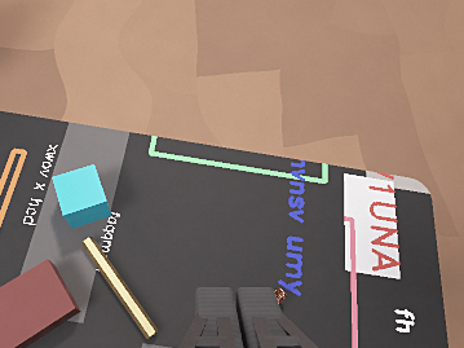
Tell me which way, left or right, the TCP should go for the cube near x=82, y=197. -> left
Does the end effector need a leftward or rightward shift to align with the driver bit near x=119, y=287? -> left
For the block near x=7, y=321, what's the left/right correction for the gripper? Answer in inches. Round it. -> left 4 in
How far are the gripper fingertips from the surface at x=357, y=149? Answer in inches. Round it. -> 9 in
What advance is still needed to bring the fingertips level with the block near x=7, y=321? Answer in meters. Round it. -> 0.10 m
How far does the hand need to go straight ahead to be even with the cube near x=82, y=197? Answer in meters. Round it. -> 0.13 m
